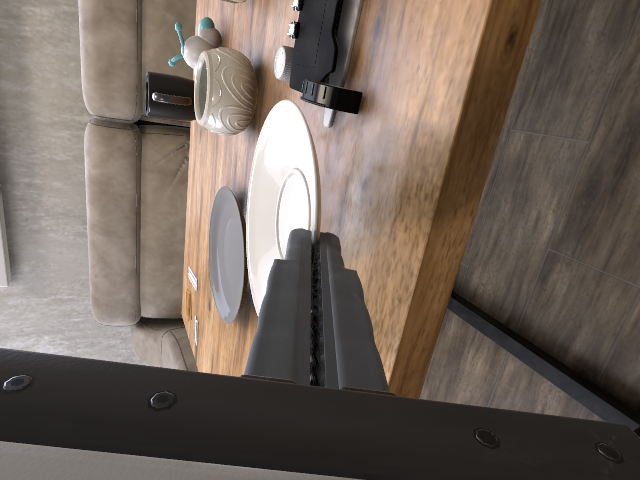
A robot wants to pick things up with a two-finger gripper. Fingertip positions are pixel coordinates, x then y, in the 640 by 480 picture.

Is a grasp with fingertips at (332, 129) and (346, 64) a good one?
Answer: Yes

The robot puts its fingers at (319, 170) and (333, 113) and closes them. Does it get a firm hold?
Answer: No

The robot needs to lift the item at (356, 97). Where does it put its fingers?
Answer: [[332, 122], [343, 70]]

